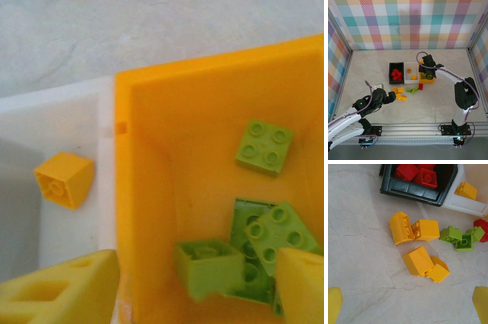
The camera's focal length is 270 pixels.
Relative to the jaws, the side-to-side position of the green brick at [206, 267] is 0.005 m to the right.
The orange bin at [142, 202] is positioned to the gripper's left.
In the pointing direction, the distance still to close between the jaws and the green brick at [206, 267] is 0.032 m.
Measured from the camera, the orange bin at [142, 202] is 0.141 m away.
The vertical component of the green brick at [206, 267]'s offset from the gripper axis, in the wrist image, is 0.037 m down.
